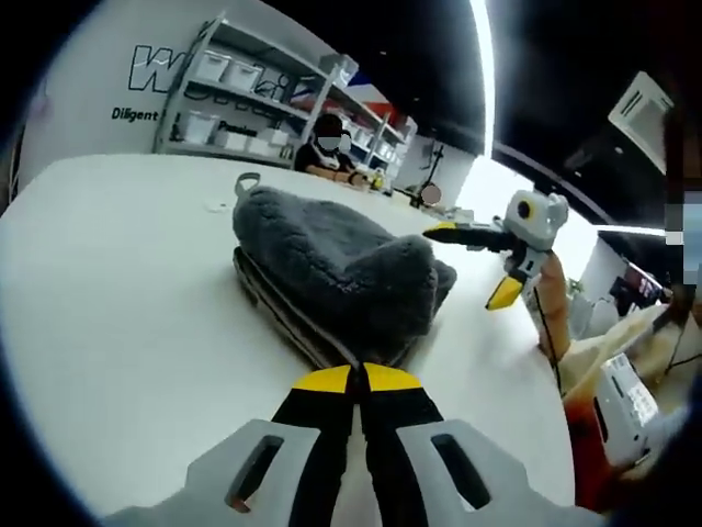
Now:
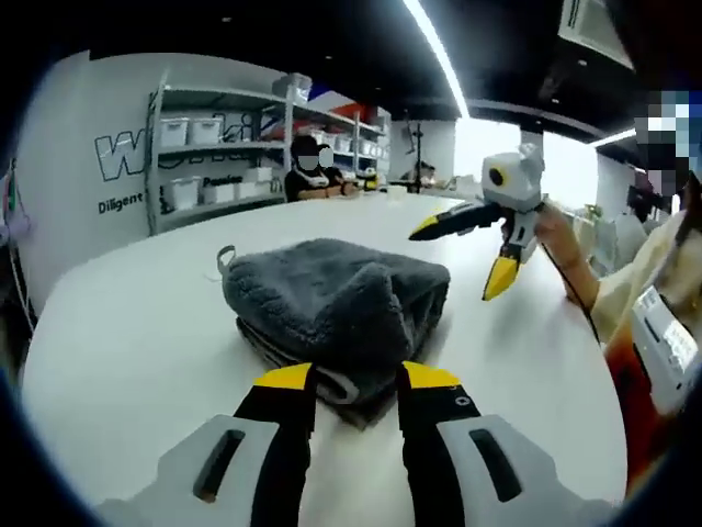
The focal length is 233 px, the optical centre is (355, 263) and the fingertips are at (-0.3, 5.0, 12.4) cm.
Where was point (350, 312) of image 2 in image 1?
[389, 271]
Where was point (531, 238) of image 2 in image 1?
[537, 273]
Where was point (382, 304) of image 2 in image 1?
[422, 274]
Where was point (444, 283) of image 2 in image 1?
[448, 288]
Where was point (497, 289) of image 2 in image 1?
[499, 304]
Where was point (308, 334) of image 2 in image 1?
[339, 280]
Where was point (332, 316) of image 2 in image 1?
[372, 269]
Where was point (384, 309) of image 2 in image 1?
[422, 278]
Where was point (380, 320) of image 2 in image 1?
[415, 288]
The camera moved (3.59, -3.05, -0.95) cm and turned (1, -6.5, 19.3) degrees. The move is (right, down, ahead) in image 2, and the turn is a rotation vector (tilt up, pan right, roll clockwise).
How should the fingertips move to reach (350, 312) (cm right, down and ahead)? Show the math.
Same point in image 1: (389, 271)
Lens distortion: small
With the camera's turn undone = (389, 271) rotated by (-1, 6.5, -19.3) degrees = (418, 259)
Parallax in x = 418 - 350 = 68 px
Pixels from centre = 418 - 355 = 63 px
Depth = (focal length * move right - pixels from centre * move ahead) / parallax = (233 * 3.59 - 63 * (-0.95)) / 68 = (836.47 - (-59.85)) / 68 = 896.32 / 68 = 13.2 cm
Right of the camera = (x - centre x) * depth / focal length = (350 - 355) * 13.2 / 233 = -0.3 cm
Down from the camera = (y - centre y) * depth / focal length = (312 - 263) * 13.2 / 233 = 2.8 cm
From the fingertips = (right, down, depth) - fingertips = (-0.3, 2.8, 13.2) - (-0.3, 5.0, 12.4) = (0.0, -2.2, 0.8) cm
Between the fingers? no
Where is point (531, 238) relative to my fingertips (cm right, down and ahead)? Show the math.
Same point in image 1: (537, 273)
Lens distortion: too large to triangulate
Estimated depth ~ 20.3 cm
Right of the camera ~ 19.5 cm
Down from the camera ~ -2.7 cm
From the fingertips = (right, down, depth) - fingertips = (19.5, -2.7, 20.3) - (-0.3, 5.0, 12.4) = (19.8, -7.7, 7.9) cm
Between the fingers? no
